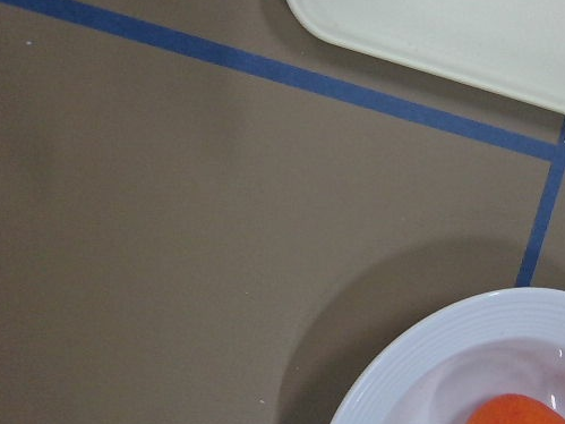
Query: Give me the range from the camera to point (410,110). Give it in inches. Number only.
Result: 11.0
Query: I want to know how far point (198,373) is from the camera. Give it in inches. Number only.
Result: 11.0
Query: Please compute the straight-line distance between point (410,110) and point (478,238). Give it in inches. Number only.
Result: 3.3
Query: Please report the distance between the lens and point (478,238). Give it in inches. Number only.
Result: 11.7
